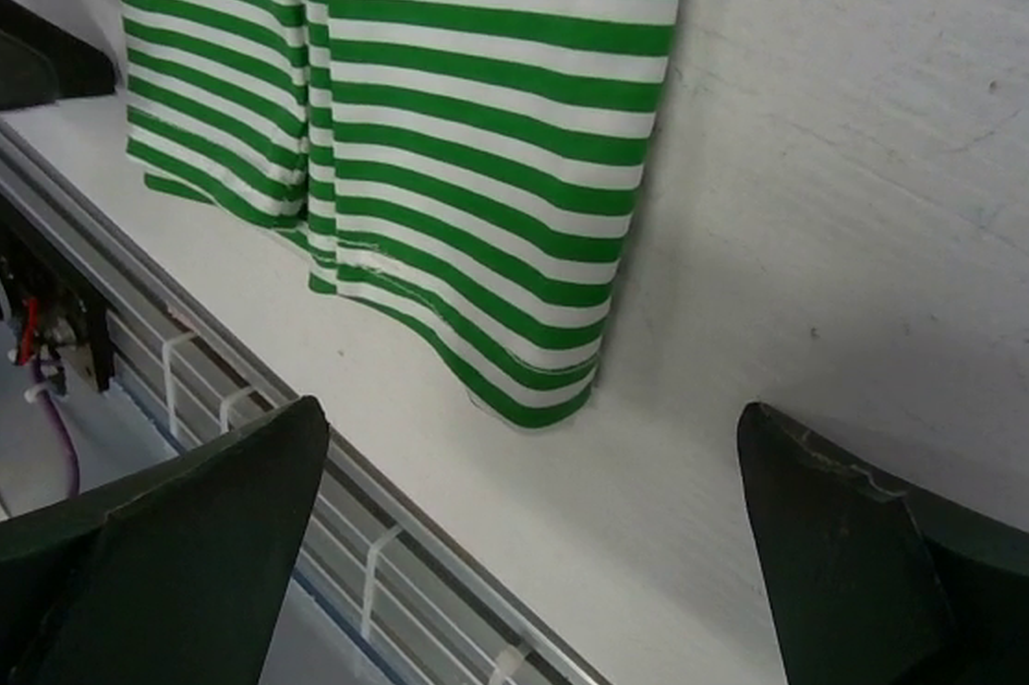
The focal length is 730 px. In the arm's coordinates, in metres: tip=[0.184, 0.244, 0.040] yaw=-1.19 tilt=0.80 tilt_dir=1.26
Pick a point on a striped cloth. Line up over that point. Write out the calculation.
Striped cloth: pixel (490, 24)
Where the gripper would land: (587, 387)
Gap right in the picture ≈ -0.021 m
Gap up in the picture ≈ 0.075 m
Picture right, in the arm's axes = (cos(yaw), sin(yaw)) = (cos(-1.19), sin(-1.19)) = (0.372, -0.928)
Picture up, in the arm's axes = (-sin(yaw), cos(yaw)) = (0.928, 0.372)
Move = gap right * picture right + gap up * picture up = -0.021 * (0.372, -0.928) + 0.075 * (0.928, 0.372) = (0.062, 0.047) m
New position = tip + move = (0.184, 0.244) + (0.062, 0.047) = (0.246, 0.291) m
Distance to move = sqrt(0.062^2 + 0.047^2) = 0.078 m
Lined up before moving (within 0.02 m)? 0.078 >= 0.02, so no
